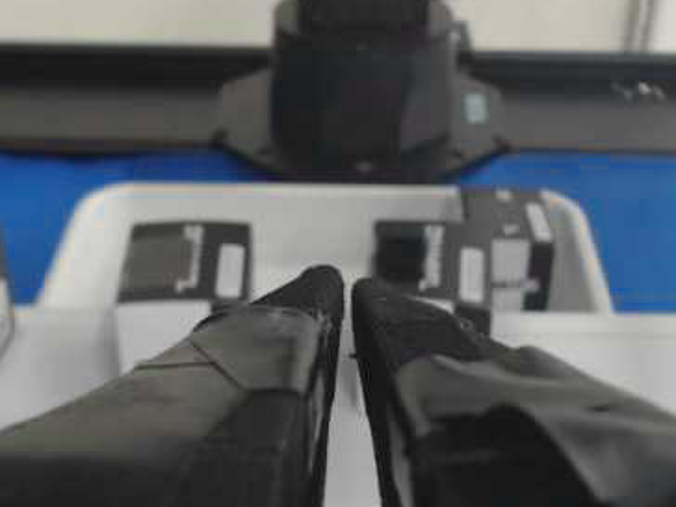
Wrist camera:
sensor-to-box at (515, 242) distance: 24.5 inches.
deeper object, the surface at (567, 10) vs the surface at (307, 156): The surface at (567, 10).
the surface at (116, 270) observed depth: 25.9 inches.
